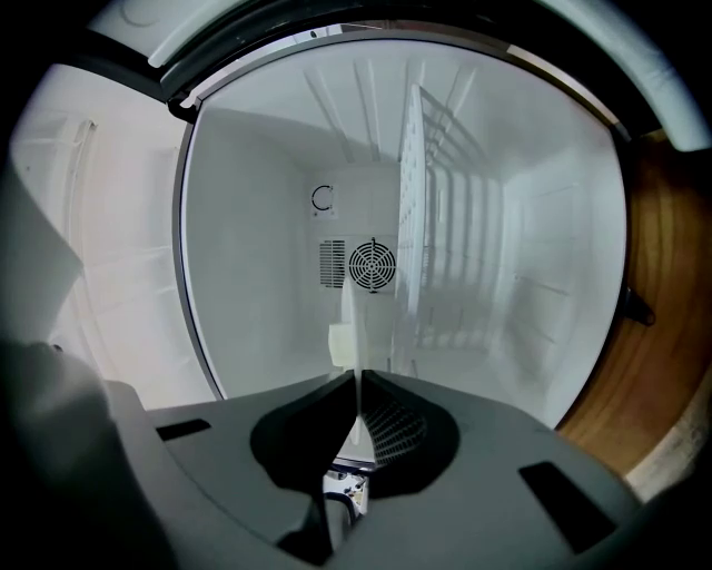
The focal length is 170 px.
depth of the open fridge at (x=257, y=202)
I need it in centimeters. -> 19.5 cm
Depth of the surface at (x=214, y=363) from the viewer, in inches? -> 5.9 in
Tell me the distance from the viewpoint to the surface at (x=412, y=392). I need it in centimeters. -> 7.1 cm
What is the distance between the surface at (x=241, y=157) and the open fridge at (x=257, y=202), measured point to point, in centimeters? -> 6.2 cm
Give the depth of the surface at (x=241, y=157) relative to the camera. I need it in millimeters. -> 155 mm
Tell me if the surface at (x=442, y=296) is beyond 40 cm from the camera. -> No
